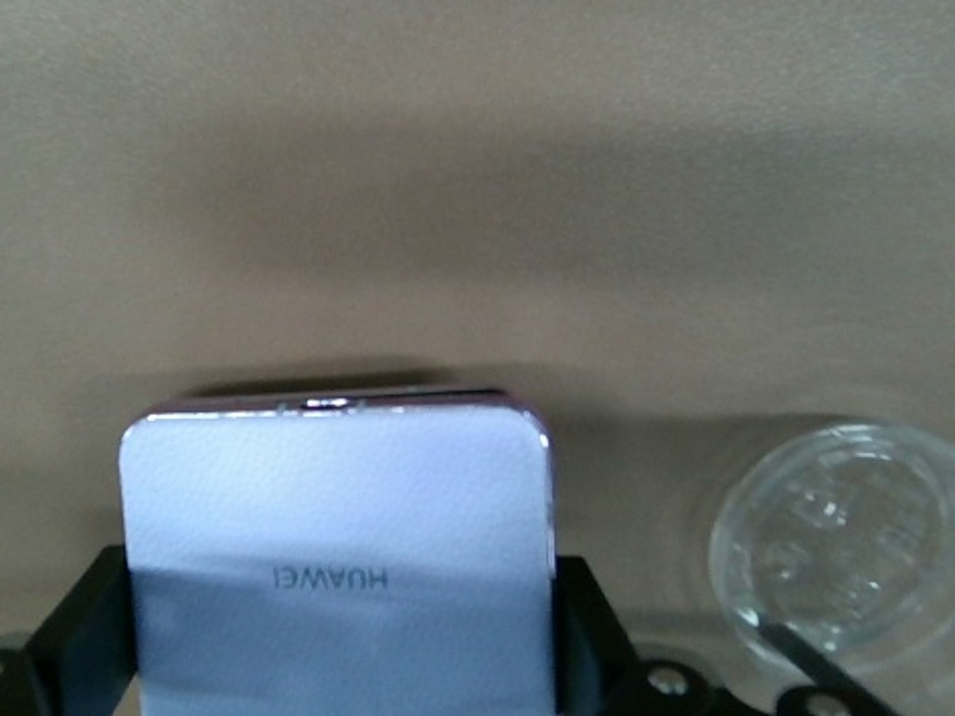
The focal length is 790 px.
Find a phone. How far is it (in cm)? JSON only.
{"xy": [340, 555], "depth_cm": 13.0}
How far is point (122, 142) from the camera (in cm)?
14.6
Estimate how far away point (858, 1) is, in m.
0.147
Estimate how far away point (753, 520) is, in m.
0.175
